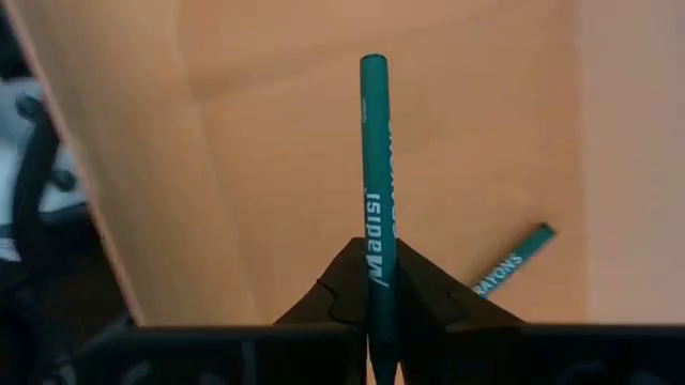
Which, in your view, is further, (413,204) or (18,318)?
(413,204)

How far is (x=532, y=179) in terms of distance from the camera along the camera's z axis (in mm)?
158

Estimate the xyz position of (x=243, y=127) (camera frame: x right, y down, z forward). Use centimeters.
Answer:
(-4.6, -3.1, 15.5)

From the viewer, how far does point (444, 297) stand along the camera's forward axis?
67 mm

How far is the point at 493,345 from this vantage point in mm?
42

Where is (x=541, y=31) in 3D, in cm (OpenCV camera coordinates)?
(8.1, -6.8, 14.2)

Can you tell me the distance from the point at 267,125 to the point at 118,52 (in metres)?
0.07

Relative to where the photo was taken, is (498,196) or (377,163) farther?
(498,196)

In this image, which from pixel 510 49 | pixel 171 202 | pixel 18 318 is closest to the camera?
pixel 18 318

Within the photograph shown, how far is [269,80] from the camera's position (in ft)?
0.49

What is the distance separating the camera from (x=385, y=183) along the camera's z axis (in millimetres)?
80

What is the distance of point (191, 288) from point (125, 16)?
0.417 ft

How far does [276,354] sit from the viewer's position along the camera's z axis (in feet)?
0.12

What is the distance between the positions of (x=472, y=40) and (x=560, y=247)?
10.6 centimetres

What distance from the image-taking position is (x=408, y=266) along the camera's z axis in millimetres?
83

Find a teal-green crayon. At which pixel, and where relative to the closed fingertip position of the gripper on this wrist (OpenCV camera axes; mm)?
(374, 160), offset (-3, -27, -30)

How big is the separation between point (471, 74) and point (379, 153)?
92 mm

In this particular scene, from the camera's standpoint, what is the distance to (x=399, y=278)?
0.271 feet
